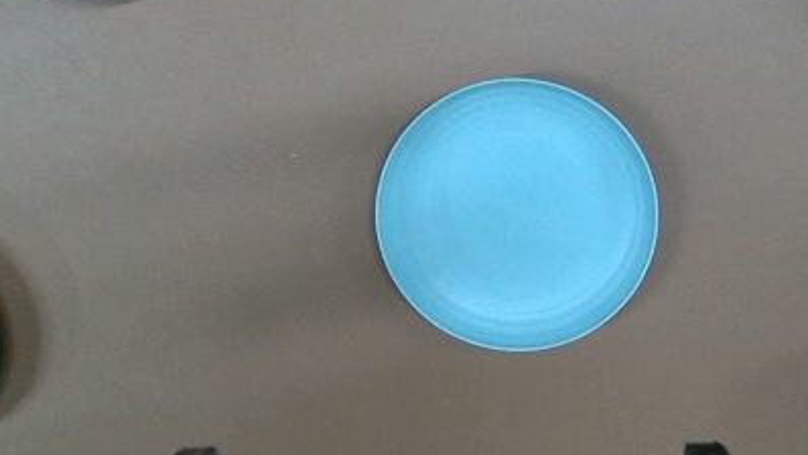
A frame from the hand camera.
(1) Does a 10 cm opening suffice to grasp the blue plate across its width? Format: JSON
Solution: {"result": false}
